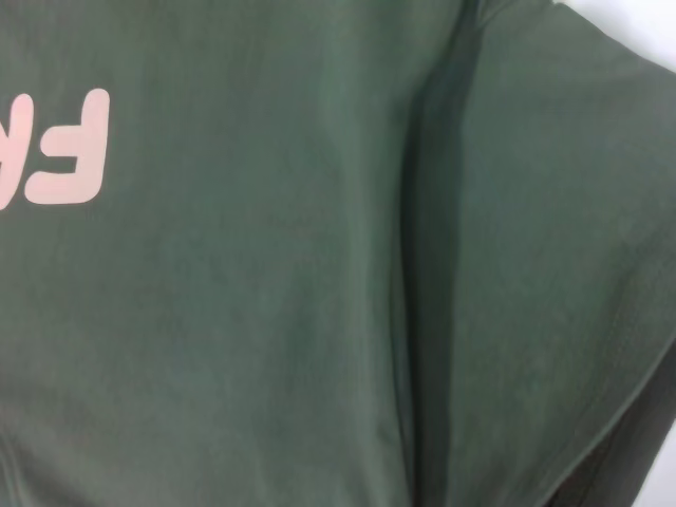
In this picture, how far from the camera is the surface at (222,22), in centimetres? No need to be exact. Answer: 25
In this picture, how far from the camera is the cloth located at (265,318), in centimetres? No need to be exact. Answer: 23
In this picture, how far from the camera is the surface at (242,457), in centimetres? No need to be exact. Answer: 22
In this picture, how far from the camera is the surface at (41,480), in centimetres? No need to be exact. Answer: 25
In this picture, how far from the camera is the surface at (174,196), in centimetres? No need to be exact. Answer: 24
